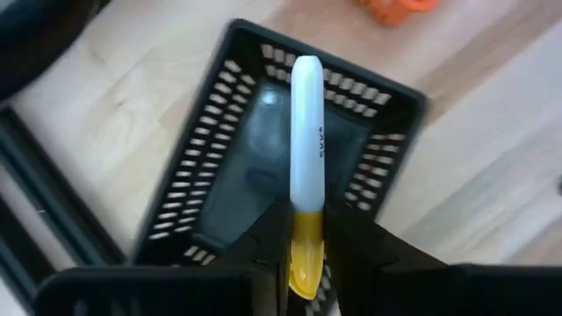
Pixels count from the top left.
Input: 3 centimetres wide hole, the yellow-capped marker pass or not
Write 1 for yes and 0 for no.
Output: 1
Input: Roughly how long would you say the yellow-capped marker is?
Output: 8.6 centimetres
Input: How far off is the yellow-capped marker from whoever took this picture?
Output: 9.7 centimetres
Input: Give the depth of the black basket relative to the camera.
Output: 19.4 centimetres
